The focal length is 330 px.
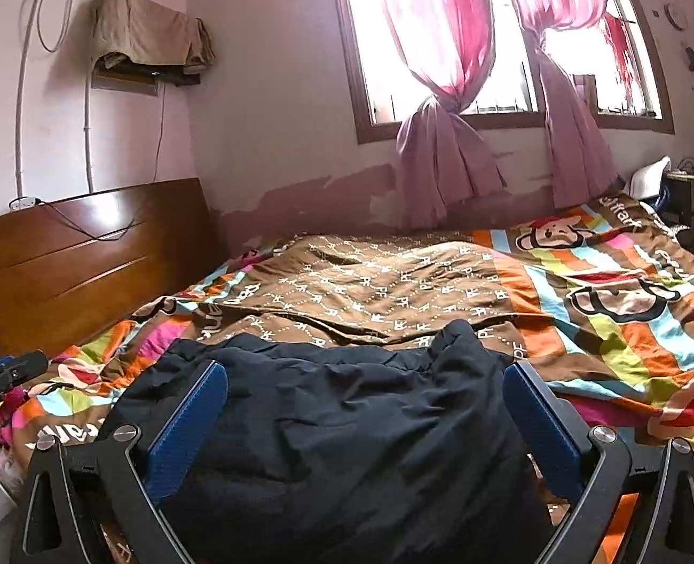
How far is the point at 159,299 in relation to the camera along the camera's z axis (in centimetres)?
94.8

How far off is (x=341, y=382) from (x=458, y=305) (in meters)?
0.358

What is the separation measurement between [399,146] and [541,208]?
2.348ft

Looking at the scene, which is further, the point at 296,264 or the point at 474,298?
the point at 296,264

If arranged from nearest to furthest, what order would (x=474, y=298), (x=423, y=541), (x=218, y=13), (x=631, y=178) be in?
(x=423, y=541)
(x=474, y=298)
(x=631, y=178)
(x=218, y=13)

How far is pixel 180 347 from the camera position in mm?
471

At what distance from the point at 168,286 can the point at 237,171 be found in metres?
0.707

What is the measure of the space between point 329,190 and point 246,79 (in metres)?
0.760

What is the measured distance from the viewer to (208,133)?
1.561 metres

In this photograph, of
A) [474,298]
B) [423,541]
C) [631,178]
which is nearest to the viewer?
[423,541]

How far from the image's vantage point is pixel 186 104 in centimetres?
151.7

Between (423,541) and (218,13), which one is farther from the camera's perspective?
(218,13)

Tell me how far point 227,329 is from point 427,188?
987mm

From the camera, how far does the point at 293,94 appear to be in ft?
4.642

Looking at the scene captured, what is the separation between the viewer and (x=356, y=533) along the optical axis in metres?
0.196

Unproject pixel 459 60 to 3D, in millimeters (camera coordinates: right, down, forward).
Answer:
(484, -964, 1145)

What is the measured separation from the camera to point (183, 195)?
143.9 cm

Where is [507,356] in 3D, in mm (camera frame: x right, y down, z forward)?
(204, 97, 381)

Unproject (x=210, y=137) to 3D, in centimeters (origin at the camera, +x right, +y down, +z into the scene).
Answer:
(-74.9, -77.5, 156.7)

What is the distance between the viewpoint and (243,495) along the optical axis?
0.227 m

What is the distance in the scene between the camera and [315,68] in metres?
1.347

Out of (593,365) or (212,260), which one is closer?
(593,365)

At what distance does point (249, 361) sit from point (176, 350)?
0.595 ft
